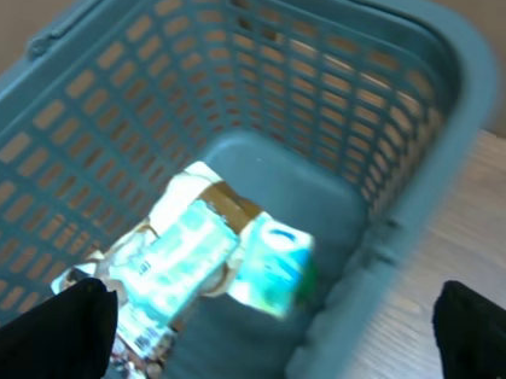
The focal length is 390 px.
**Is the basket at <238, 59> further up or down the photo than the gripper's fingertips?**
In the photo, the basket at <238, 59> appears further up.

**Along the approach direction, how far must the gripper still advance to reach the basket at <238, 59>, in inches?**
Approx. 13.7 in.

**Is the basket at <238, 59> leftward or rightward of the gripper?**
Left, as far as I can tell.

